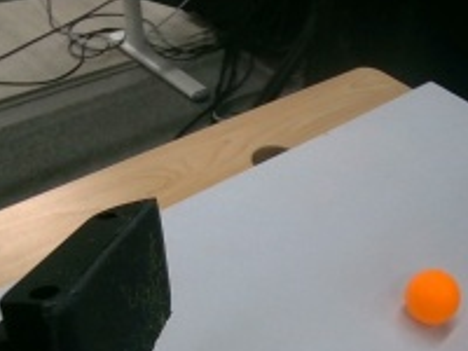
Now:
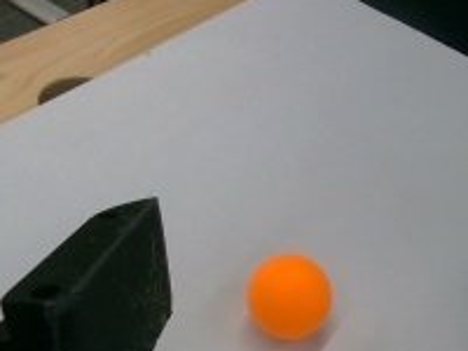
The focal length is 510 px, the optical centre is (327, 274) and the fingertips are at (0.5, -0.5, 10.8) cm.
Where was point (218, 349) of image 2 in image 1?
[381, 327]
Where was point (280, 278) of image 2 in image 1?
[427, 283]
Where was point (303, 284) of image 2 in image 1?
[442, 289]
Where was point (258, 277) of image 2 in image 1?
[412, 282]
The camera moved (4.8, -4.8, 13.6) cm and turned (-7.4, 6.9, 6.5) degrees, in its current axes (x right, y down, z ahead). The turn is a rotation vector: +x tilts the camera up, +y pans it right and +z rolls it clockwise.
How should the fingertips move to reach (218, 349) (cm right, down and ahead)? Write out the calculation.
Same point in image 1: (381, 327)
Lens distortion: small
Without the rotation = (381, 327) rotated by (7.4, -6.9, -6.5) degrees = (321, 258)
Parallax in x = 321 − 218 = 103 px
Pixels from centre = 321 − 327 = -6 px
Depth = (focal length × move right − pixels from centre × move ahead) / parallax = (510 × 4.8 − (-6) × 13.6) / 103 = (2448 − (-81.6)) / 103 = 2529.6 / 103 = 24.6 cm
Right of the camera = (x − centre x) × depth / focal length = (218 − 327) × 24.6 / 510 = -5.3 cm
Down from the camera = (y − centre y) × depth / focal length = (349 − 274) × 24.6 / 510 = 3.6 cm
Offset = (right, down, depth) − fingertips = (-5.3, 3.6, 24.6) − (0.5, -0.5, 10.8) = (-5.8, 4.1, 13.8) cm
Between the fingers? no
